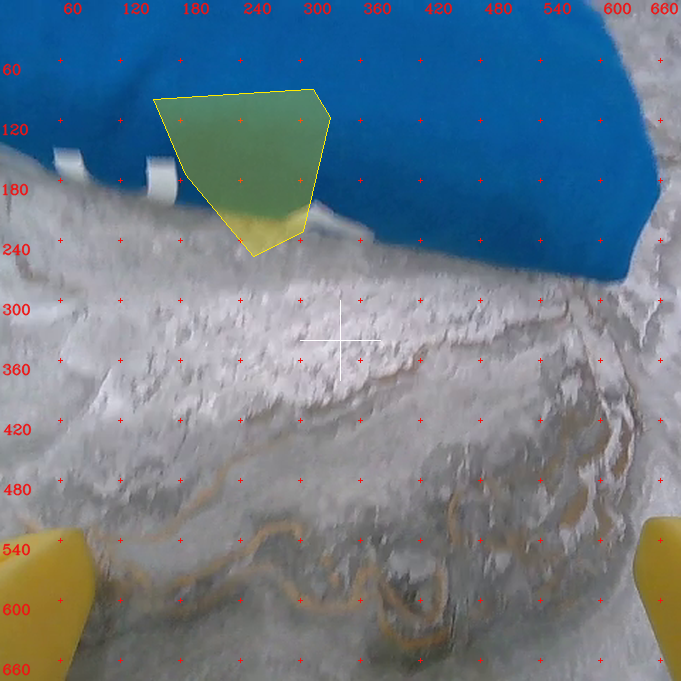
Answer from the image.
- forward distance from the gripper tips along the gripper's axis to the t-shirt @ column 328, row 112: 73 mm
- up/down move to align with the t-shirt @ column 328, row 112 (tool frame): Up: 65 mm
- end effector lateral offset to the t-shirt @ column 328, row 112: Left: 8 mm
